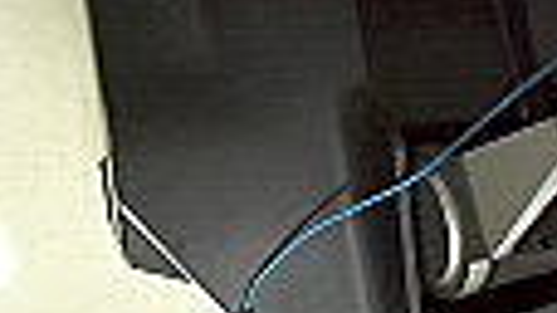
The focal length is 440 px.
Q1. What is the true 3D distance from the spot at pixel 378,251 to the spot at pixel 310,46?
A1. They're about 187 millimetres apart.

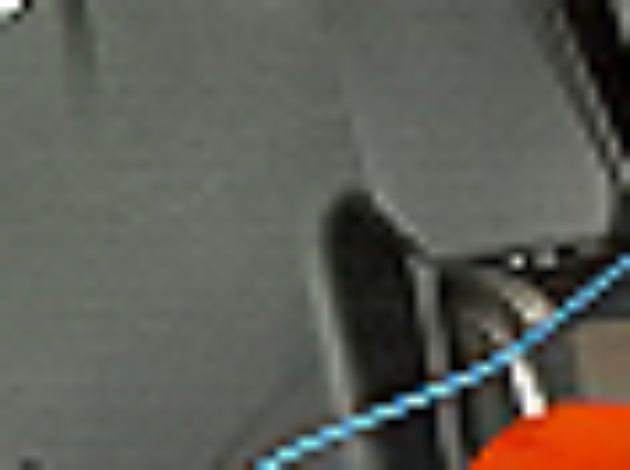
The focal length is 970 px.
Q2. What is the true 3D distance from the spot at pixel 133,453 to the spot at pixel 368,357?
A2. They're about 113 millimetres apart.

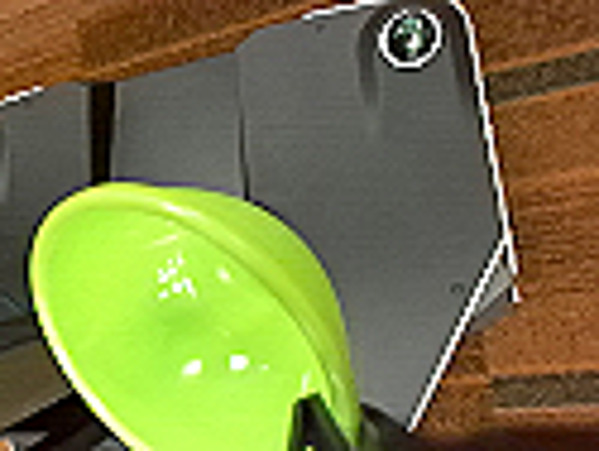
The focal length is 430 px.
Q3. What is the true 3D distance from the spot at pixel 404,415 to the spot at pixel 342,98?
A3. They're about 297 millimetres apart.

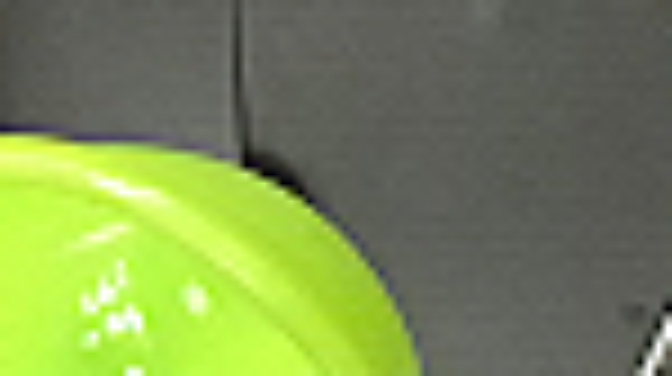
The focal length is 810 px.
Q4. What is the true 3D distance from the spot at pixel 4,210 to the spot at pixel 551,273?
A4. They're about 297 millimetres apart.

